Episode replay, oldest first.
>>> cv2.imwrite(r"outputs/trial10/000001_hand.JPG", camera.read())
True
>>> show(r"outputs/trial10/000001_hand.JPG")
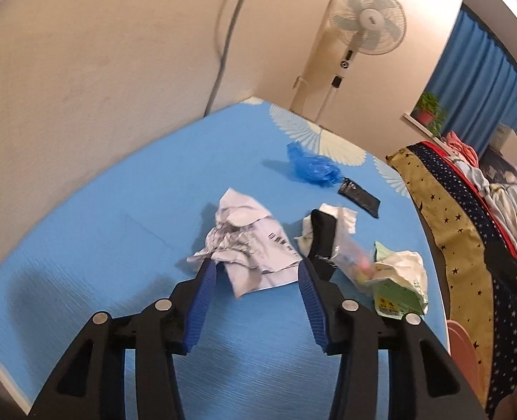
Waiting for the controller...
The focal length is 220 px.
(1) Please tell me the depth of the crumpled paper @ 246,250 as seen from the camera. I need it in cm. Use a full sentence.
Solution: Relative to the camera, the crumpled paper @ 246,250 sits at a depth of 15.5 cm.
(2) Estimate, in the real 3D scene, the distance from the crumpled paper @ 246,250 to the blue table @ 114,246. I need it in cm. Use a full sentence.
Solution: The distance separating the crumpled paper @ 246,250 and the blue table @ 114,246 is roughly 10.7 cm.
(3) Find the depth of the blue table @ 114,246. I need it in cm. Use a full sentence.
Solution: The camera sees the blue table @ 114,246 at a depth of 14.7 cm.
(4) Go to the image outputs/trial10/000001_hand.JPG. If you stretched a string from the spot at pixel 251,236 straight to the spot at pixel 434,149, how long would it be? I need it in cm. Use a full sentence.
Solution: The distance of the spot at pixel 251,236 from the spot at pixel 434,149 is about 106.3 cm.
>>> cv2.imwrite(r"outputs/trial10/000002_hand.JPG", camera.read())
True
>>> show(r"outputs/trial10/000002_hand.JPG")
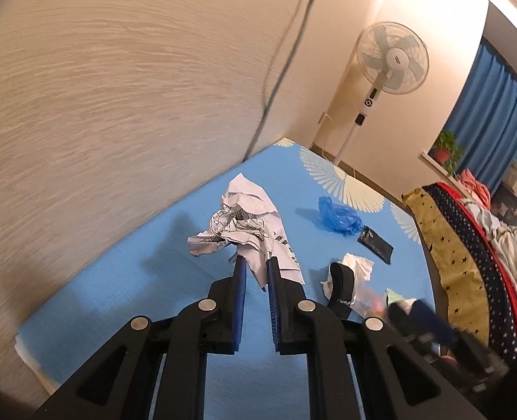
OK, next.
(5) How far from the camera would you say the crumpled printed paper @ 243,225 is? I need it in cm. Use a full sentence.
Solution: The crumpled printed paper @ 243,225 is at a depth of 15.4 cm.
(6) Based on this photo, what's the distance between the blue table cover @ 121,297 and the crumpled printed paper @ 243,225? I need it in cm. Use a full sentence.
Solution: The Euclidean distance from the blue table cover @ 121,297 to the crumpled printed paper @ 243,225 measures 12.6 cm.
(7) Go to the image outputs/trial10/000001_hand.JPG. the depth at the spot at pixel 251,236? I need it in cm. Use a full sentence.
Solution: The camera's distance to the spot at pixel 251,236 comes out to 16.9 cm.
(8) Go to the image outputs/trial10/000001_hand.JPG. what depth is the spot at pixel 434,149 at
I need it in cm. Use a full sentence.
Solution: Measured from the camera, the spot at pixel 434,149 is 76.2 cm away.
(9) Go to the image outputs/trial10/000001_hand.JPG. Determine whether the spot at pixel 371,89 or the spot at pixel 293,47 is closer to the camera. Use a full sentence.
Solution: In the comparison between the spot at pixel 371,89 and the spot at pixel 293,47, the closer to the camera is the spot at pixel 293,47.
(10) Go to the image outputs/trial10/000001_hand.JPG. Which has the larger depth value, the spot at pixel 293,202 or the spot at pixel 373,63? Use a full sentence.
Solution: Of the spot at pixel 293,202 and the spot at pixel 373,63, the one farther from the camera is the spot at pixel 373,63.
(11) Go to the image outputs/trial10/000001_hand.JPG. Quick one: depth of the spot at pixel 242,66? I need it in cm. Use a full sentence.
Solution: The spot at pixel 242,66 sits 36.9 cm from the camera.
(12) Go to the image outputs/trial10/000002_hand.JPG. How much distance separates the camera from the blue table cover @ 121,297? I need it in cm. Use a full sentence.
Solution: The estimated depth of the blue table cover @ 121,297 from the camera is 15.4 cm.
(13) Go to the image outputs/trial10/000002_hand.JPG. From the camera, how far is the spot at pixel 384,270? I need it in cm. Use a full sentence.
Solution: The spot at pixel 384,270 lies at roughly 33.0 cm from the camera.
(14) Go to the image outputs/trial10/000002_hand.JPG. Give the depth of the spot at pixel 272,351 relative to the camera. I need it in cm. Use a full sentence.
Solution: The spot at pixel 272,351 is at a depth of 17.5 cm.
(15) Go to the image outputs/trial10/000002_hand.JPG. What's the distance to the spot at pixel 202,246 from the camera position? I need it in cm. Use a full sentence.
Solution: Along the camera's viewing axis, the spot at pixel 202,246 is 14.0 cm out.
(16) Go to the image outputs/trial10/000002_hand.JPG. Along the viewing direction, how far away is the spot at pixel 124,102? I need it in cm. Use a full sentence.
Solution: The estimated depth of the spot at pixel 124,102 from the camera is 11.5 cm.
